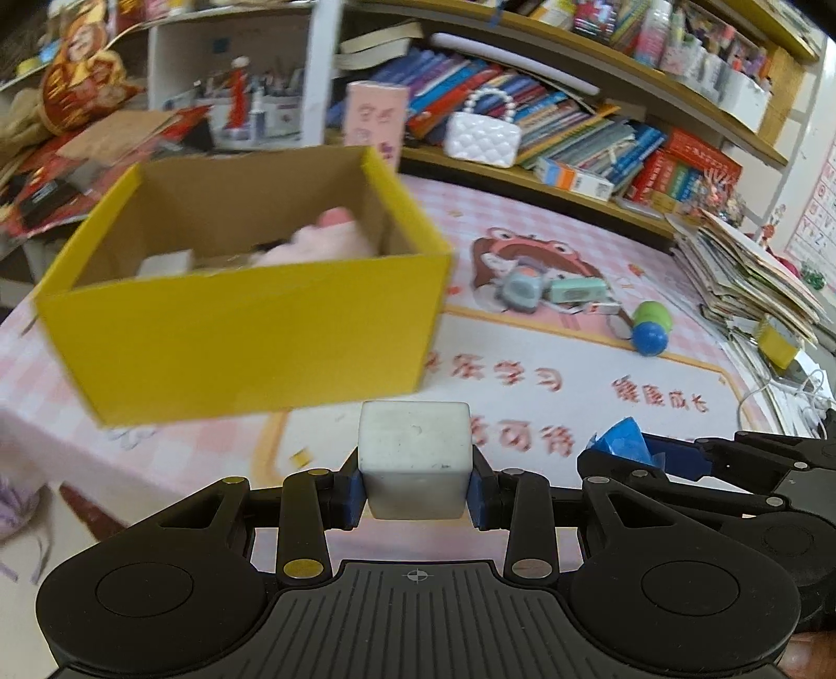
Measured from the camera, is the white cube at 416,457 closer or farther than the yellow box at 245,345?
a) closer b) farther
a)
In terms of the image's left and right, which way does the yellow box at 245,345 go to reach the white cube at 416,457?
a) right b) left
a)
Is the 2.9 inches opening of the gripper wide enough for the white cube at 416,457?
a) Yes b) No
a)
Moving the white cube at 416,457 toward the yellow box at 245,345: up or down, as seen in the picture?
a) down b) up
b)
